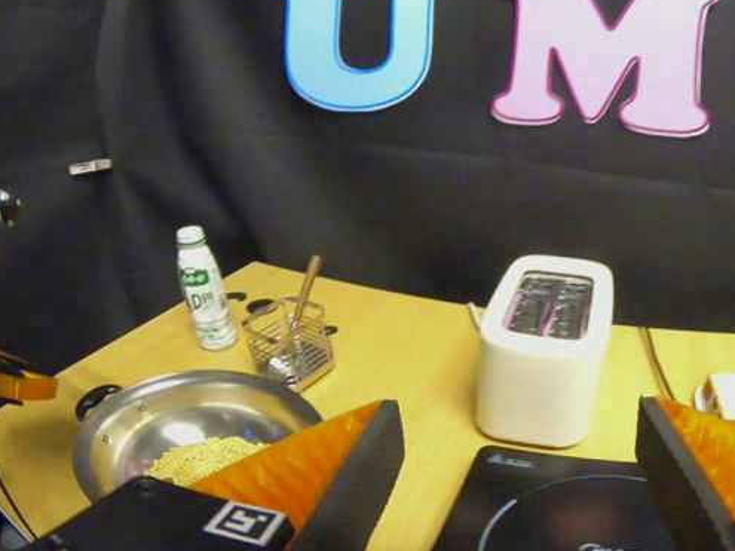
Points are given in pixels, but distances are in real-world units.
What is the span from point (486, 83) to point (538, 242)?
1.126ft

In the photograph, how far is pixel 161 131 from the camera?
3.394ft

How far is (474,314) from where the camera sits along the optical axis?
809 mm

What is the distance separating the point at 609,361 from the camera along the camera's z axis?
62.6 cm

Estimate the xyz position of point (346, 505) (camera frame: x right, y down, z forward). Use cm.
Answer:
(-1.0, 6.3, 10.5)

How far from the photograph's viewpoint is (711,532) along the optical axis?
64 millimetres

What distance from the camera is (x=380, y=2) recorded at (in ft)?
2.524

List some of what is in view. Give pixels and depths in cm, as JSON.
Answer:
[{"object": "desk", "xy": [400, 346], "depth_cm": 75.0}, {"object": "toaster", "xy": [542, 346], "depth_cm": 43.6}, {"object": "pot", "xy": [183, 437], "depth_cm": 52.3}]

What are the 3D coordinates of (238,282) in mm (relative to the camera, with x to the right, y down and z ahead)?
(-276, 26, 1002)

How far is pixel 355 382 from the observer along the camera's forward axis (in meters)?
0.675

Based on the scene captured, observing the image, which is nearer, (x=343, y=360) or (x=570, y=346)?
(x=570, y=346)

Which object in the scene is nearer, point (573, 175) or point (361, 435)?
point (361, 435)

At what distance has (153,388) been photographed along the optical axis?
532mm

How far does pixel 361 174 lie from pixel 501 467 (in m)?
0.677

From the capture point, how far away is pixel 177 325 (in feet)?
2.715

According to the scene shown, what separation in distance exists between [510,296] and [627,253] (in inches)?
15.39

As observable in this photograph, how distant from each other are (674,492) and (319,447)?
0.094 m

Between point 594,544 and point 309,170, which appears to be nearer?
point 594,544
